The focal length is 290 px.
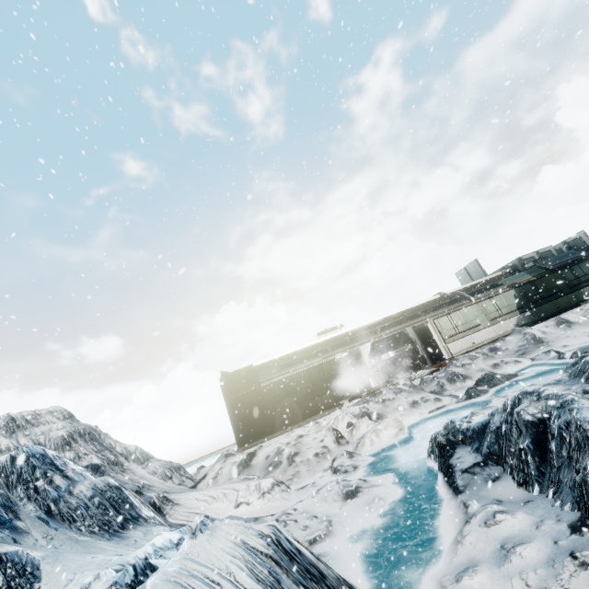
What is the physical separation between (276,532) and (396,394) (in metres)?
11.4

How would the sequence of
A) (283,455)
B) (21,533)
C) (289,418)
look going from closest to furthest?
(21,533)
(283,455)
(289,418)

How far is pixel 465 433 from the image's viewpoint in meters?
6.35

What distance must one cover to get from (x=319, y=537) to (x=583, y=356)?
10.1 m

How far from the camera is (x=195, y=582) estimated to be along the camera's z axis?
3318 mm

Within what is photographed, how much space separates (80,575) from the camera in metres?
4.51

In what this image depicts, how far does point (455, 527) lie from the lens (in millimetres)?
4469

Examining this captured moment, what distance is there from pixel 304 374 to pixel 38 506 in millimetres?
13207

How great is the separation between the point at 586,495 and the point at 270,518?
20.9 feet

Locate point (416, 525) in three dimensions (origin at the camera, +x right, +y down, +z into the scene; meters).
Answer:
(2.21, 4.20, 5.35)

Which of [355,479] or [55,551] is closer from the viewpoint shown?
[55,551]

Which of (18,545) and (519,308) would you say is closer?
(18,545)

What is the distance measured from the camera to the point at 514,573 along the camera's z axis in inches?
123

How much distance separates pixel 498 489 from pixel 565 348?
1269cm

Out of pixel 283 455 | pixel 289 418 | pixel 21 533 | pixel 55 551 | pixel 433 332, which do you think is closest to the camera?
pixel 55 551

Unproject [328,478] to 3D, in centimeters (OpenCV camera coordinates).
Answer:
(103, 565, 905)

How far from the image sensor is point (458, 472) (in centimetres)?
559

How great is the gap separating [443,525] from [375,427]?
6474 millimetres

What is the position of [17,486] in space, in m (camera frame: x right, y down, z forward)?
(-6.30, 4.35, 6.68)

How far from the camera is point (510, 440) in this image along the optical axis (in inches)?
210

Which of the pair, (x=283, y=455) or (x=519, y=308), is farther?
(x=519, y=308)

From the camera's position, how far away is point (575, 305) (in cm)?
2094

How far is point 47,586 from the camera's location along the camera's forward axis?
4461 mm
